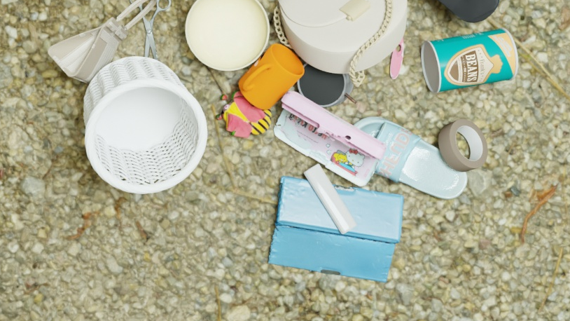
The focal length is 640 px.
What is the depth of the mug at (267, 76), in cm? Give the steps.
Endpoints: (293, 52), (247, 101)
Actual span ~ 12.0 cm
Span in pixels = sqrt((293 - 247)**2 + (101 - 52)**2) = 67 px
Distance = focal length * actual span / span in pixels = 640 * 12.0 / 67 = 114.6 cm
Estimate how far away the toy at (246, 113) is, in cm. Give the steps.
Endpoints: (221, 98), (269, 128)
Actual span ~ 10.4 cm
Span in pixels = sqrt((269 - 221)**2 + (128 - 98)**2) = 57 px
Distance = focal length * actual span / span in pixels = 640 * 10.4 / 57 = 116.8 cm
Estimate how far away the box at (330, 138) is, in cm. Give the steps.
Endpoints: (281, 112), (375, 168)
Actual span ~ 19.5 cm
Span in pixels = sqrt((375 - 281)**2 + (168 - 112)**2) = 109 px
Distance = focal length * actual span / span in pixels = 640 * 19.5 / 109 = 114.5 cm
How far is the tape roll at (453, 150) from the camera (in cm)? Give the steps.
Endpoints: (462, 119), (462, 171)
Actual span ~ 9.7 cm
Span in pixels = 171 - 119 = 52 px
Distance = focal length * actual span / span in pixels = 640 * 9.7 / 52 = 119.4 cm
